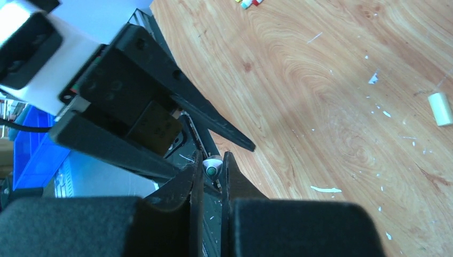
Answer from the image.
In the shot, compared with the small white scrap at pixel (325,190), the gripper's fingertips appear higher.
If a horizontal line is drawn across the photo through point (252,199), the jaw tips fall above it.
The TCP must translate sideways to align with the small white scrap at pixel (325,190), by 12.4 centimetres to the right.
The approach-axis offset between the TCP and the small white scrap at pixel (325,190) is 3.7 centimetres.
